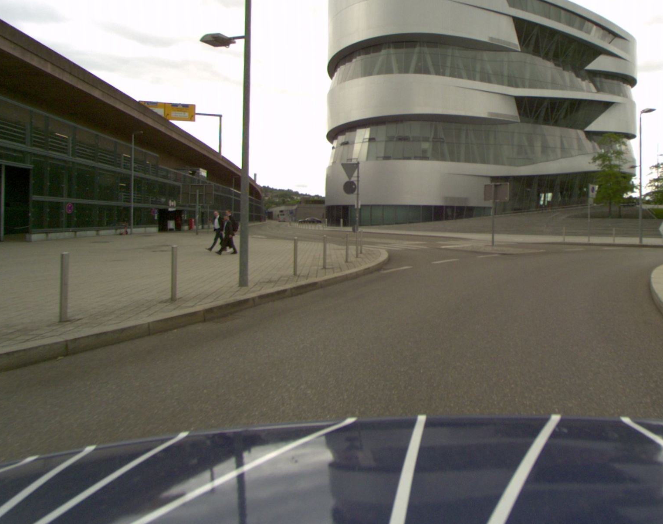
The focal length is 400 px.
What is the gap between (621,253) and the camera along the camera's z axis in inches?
602

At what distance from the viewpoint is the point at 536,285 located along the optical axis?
828 centimetres

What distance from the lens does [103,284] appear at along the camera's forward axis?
34.9 feet

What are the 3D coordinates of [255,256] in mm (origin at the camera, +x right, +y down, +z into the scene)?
(-2744, -279, 17015)

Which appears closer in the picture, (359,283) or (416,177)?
(359,283)

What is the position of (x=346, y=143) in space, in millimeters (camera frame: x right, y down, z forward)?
(3590, -22308, 74110)

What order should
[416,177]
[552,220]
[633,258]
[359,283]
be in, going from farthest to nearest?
[416,177]
[552,220]
[633,258]
[359,283]

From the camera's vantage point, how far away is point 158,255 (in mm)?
19114

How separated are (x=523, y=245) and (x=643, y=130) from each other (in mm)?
10792

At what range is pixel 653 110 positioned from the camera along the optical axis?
19.3 metres

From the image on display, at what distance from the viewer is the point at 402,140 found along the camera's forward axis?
218ft

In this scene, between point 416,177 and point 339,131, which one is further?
point 339,131

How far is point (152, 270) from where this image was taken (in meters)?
13.2

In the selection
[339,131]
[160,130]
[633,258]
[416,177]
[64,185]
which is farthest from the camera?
[339,131]

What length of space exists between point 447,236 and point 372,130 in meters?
46.1

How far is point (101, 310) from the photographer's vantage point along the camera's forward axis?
768 centimetres

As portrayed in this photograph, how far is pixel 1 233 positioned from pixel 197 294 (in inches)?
871

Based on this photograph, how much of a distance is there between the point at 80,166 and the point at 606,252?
3191 centimetres

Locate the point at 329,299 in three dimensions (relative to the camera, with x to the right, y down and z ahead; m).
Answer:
(0.08, 0.74, 8.49)

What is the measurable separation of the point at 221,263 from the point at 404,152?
57.4 metres

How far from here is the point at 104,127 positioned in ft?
139

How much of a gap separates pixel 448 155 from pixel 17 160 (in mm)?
56538

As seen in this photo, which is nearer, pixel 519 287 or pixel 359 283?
pixel 519 287
